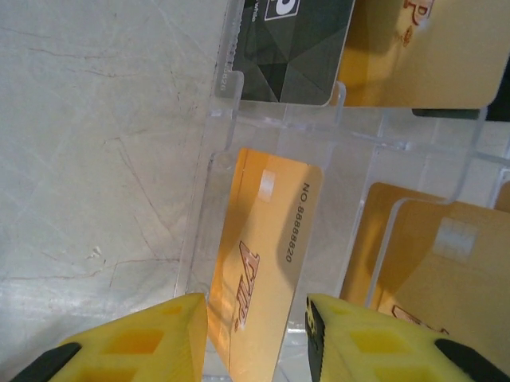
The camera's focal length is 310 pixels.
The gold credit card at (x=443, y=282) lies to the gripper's right.
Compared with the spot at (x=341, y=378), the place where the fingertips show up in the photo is higher.
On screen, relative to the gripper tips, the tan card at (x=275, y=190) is higher.
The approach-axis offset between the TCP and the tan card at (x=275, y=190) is 2.7 centimetres.
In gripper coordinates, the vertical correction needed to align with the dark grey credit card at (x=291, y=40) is 7.2 centimetres up.
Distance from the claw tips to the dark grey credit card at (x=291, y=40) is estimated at 8.5 centimetres.
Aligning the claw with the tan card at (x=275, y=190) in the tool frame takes 0.6 centimetres right and 2.6 centimetres up.
